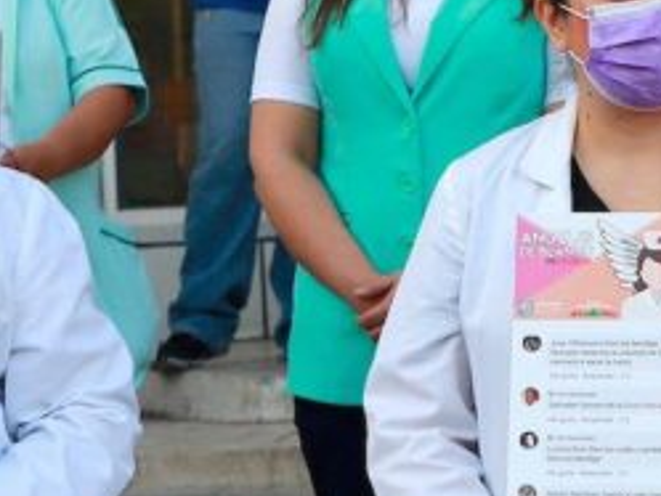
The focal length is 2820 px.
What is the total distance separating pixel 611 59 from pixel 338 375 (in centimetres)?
111

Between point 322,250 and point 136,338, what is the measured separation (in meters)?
1.24

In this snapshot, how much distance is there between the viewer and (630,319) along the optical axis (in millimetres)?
3492

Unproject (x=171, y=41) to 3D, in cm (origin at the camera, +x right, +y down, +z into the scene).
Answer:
(-59, -77, 1055)

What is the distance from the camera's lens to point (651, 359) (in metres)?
3.49

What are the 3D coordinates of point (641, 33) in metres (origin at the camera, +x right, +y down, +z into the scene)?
(0.41, -0.28, 3.68)

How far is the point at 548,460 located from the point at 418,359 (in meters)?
0.29

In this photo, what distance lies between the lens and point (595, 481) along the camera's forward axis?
3507 millimetres

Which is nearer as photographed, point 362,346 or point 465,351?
point 465,351

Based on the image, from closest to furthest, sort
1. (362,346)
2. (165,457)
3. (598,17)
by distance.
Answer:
1. (598,17)
2. (362,346)
3. (165,457)

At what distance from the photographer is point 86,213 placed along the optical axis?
5797mm

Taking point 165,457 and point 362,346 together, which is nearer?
point 362,346

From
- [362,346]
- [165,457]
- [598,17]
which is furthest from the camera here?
[165,457]

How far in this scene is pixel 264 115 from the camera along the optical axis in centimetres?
473

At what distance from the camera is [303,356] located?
4700mm

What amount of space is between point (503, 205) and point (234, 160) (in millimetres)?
4875

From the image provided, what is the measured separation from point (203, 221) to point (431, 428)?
505 cm

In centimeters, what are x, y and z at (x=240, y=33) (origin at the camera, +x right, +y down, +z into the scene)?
(-27, -65, 852)

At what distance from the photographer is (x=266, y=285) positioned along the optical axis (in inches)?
389

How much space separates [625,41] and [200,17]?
197 inches

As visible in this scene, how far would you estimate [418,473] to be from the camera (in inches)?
145

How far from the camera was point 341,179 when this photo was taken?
184 inches
